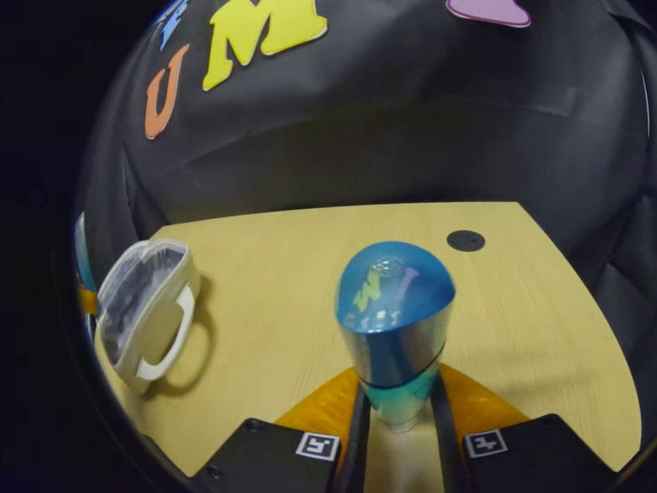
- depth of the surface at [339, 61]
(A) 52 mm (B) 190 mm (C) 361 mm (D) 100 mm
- C
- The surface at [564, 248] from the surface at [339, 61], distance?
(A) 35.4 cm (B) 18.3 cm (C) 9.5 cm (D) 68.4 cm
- D
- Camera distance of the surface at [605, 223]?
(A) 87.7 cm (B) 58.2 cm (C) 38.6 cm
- C
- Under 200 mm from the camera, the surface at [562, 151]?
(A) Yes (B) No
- B
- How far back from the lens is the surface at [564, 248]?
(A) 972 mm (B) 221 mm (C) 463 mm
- C
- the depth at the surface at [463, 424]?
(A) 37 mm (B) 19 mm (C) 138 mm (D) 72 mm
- D
